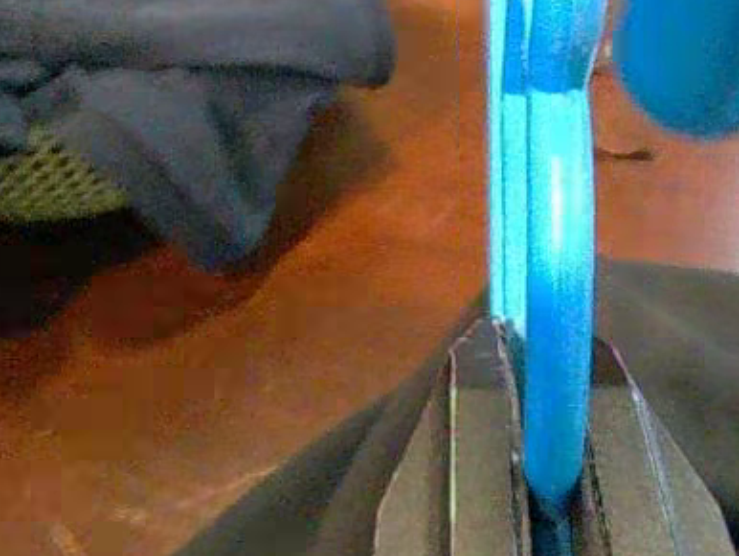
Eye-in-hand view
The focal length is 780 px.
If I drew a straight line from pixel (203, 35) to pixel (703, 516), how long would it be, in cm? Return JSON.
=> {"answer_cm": 32.8}
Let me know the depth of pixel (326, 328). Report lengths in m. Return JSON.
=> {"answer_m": 0.355}
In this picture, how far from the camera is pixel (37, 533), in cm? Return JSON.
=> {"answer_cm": 29.1}
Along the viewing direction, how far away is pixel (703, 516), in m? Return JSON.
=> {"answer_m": 0.070}
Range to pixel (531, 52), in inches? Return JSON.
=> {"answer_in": 2.6}
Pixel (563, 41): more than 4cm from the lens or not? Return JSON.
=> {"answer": true}
